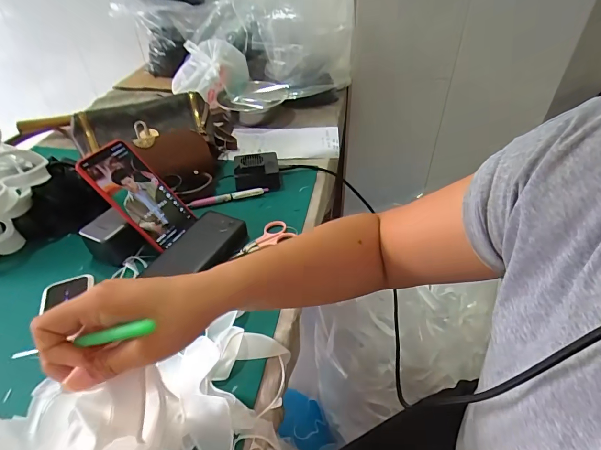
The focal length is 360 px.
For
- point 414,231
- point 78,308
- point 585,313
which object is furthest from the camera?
point 414,231

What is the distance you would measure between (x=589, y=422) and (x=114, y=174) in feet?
1.736

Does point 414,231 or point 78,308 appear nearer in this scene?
point 78,308

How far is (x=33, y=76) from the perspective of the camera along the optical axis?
153.8 centimetres

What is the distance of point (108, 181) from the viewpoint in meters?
0.478

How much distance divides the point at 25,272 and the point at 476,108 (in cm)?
69.7

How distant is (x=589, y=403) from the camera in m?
0.199

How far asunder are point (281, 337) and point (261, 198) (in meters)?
0.264

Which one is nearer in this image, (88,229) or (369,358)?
(88,229)

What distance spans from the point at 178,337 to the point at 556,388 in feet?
0.801

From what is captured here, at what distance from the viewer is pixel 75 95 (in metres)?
1.562

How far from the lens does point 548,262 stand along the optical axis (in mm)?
240

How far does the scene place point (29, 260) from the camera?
1.695ft

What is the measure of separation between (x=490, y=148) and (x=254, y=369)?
555 mm

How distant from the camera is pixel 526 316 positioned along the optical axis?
256 mm

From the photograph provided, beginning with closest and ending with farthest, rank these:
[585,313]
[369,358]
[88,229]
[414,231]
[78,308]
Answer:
[585,313]
[78,308]
[414,231]
[88,229]
[369,358]

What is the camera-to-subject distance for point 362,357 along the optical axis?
76.8cm

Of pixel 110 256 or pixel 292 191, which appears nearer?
pixel 110 256

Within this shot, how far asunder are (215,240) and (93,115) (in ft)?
1.165

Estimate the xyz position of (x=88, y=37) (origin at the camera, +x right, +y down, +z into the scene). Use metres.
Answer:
(-0.741, -0.657, 1.262)

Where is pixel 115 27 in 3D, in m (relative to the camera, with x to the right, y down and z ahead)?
(-0.599, -0.639, 1.167)

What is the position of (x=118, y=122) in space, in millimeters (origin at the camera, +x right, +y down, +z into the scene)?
(-326, -185, 648)

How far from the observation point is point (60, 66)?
1.452 meters
